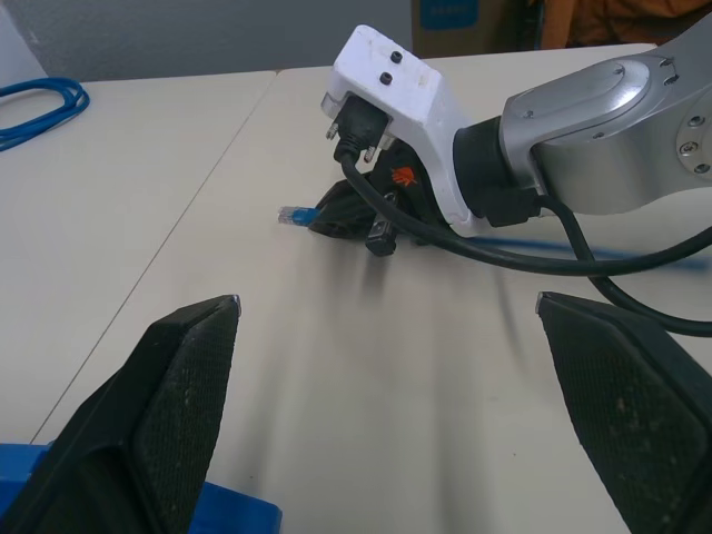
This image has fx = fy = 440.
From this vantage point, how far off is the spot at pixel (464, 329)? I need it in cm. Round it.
26
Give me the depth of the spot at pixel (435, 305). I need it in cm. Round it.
28
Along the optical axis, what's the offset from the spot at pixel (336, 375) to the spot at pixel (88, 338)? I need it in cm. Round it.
5
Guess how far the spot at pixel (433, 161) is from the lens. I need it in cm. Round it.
21
